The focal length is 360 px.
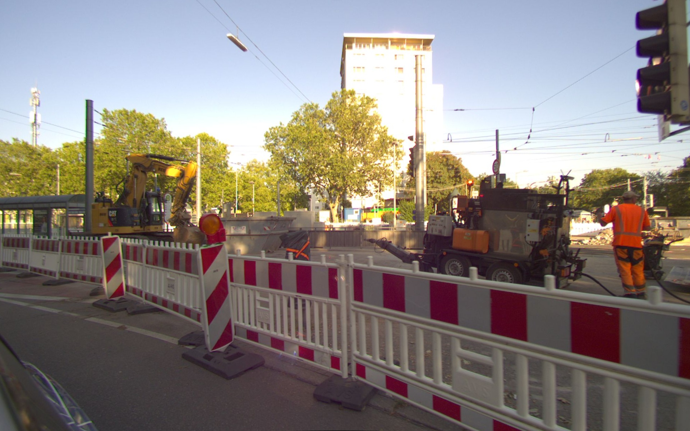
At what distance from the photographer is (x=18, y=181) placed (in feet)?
203

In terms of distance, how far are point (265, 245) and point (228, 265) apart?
10.9ft

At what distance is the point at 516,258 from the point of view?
6.56 metres

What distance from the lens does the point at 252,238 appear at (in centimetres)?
1468

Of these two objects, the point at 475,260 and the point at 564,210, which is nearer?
the point at 564,210

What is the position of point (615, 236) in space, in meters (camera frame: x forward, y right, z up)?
(5.94, 4.57, -0.36)

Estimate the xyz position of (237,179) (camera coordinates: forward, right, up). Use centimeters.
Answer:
(6871, -1968, 654)

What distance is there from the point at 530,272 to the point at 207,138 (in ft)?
215

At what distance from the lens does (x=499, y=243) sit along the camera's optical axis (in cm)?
714

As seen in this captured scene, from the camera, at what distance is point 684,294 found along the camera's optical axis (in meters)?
5.97

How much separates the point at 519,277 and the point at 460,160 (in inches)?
1797

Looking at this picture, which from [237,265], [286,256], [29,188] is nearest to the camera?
[237,265]

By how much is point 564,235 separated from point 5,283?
12.4 meters

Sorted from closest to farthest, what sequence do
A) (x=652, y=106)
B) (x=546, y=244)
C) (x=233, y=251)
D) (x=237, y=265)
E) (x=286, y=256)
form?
1. (x=652, y=106)
2. (x=546, y=244)
3. (x=237, y=265)
4. (x=286, y=256)
5. (x=233, y=251)

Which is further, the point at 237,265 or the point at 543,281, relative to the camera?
the point at 237,265

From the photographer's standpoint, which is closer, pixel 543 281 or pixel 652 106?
pixel 652 106

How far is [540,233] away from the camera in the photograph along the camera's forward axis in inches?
237

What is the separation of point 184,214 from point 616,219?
15.3m

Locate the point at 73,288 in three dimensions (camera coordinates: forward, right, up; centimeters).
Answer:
(776, -577, -157)

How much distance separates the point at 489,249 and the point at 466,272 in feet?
2.00

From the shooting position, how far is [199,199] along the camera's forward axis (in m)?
30.1

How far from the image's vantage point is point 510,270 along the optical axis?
21.0ft

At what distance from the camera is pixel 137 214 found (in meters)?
16.3
